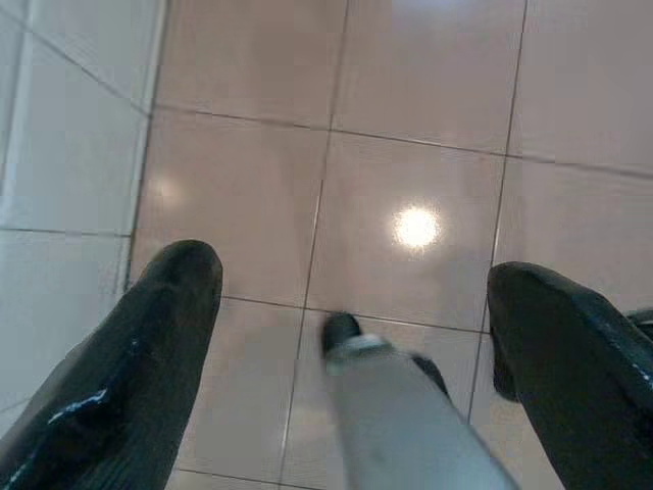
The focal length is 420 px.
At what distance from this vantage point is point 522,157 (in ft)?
2.142

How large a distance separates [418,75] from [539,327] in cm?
64.2

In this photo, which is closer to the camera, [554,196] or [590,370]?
[590,370]

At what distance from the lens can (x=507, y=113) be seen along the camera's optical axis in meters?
0.653

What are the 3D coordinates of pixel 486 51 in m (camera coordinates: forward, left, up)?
(0.653, -0.246, 0.304)

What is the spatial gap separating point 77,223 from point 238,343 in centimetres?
28.7

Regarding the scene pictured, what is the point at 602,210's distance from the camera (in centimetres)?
65.4

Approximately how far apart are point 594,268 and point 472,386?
0.875 feet

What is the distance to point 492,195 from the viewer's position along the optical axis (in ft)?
2.145

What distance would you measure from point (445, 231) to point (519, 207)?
0.122m

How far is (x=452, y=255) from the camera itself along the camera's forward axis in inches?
25.68

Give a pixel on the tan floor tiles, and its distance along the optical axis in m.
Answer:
(409, 93), 0.649 m

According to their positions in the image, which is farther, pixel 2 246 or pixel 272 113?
pixel 272 113

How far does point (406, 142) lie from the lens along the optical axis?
0.650 m

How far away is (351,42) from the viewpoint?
648mm

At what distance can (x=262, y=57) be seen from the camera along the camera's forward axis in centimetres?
64.4

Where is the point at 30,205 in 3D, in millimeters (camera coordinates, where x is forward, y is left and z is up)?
(442, 321, 41)
